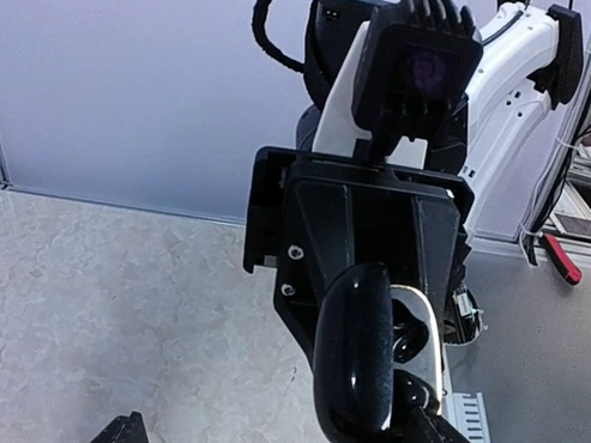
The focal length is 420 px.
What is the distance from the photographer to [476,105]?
32.4 centimetres

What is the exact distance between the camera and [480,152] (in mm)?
421

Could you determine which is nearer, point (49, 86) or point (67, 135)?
point (49, 86)

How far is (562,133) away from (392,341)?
0.648m

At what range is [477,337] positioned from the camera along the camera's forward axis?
1.692 ft

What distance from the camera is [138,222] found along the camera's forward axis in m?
0.629

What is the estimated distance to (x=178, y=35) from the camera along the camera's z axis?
1.838 feet

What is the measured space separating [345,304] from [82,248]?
22.29 inches

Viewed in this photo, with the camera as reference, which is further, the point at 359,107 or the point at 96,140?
the point at 96,140

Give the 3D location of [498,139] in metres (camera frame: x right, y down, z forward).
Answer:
(0.218, -0.088, 0.416)

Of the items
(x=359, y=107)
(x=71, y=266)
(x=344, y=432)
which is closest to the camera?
(x=344, y=432)

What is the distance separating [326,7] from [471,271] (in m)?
0.522

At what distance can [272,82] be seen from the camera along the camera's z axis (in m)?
0.594

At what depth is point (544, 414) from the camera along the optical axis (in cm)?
41.9

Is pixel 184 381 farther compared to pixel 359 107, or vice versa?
pixel 184 381

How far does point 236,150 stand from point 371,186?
523 millimetres

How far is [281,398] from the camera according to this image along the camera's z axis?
0.422 m

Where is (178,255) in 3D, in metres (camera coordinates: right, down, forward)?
(-0.165, 0.048, 0.580)

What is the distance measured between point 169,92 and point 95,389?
440 millimetres

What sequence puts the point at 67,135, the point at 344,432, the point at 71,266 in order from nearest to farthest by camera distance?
the point at 344,432, the point at 71,266, the point at 67,135

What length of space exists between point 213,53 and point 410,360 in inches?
22.11

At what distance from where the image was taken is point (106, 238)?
1.936 ft

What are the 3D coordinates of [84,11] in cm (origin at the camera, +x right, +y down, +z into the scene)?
(-31.9, -32.6, 53.9)
